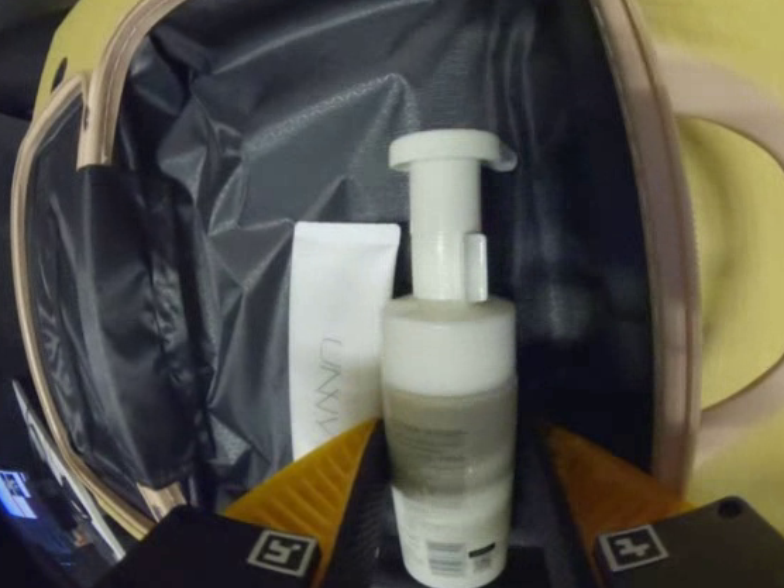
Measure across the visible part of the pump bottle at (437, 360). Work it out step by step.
Real span ≈ 3.6 cm
Edge pixels: (380, 363), (516, 358)
Span in the image = √((516 - 380)² + (363 - 358)²) = 136 px
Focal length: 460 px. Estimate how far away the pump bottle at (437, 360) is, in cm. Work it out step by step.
Depth = focal length · real span / span in the image = 460 · 3.6 / 136 = 12.2 cm
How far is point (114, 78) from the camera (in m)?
0.185
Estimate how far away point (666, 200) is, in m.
0.103
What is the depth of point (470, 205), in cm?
12.1
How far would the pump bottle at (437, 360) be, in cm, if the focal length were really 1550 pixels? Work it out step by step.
Depth = focal length · real span / span in the image = 1550 · 3.6 / 136 = 41.0 cm
